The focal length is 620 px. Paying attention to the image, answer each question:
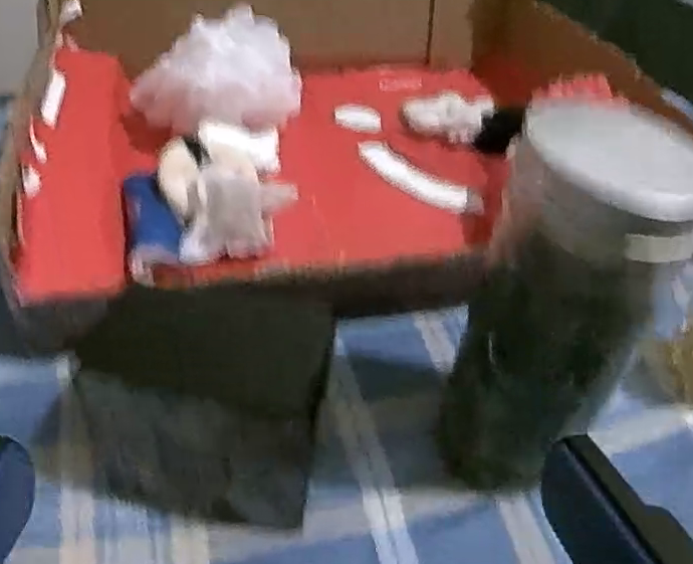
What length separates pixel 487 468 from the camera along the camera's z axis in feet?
0.678

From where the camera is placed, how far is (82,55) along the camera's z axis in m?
0.380

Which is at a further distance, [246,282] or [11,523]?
[246,282]

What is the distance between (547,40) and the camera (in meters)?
0.425

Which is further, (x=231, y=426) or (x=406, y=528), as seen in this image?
(x=406, y=528)

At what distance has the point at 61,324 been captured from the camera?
218mm

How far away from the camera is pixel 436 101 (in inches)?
16.61

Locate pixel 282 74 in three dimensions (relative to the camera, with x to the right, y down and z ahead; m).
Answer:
(-0.036, -0.120, 0.344)

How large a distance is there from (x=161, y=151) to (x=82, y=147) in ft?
0.179

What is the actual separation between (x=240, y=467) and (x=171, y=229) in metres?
0.141

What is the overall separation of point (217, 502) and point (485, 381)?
0.093 m

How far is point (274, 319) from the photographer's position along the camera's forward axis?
0.175 meters

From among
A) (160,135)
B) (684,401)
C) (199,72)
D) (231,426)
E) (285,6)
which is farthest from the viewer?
(285,6)

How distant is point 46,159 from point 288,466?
0.215 m

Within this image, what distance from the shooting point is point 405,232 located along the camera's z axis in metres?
0.315

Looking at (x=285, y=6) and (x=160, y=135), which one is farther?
(x=285, y=6)

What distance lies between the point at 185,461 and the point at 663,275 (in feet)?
0.469

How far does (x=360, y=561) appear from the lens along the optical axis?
0.616 feet

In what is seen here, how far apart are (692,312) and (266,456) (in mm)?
201

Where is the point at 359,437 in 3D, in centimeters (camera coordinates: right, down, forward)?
(0.5, 5.8, 22.5)

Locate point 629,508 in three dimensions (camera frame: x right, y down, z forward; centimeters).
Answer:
(4.5, 3.6, 8.6)

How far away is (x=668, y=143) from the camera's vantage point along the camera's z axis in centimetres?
15.4

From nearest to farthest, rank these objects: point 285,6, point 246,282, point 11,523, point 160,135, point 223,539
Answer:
point 11,523
point 223,539
point 246,282
point 160,135
point 285,6
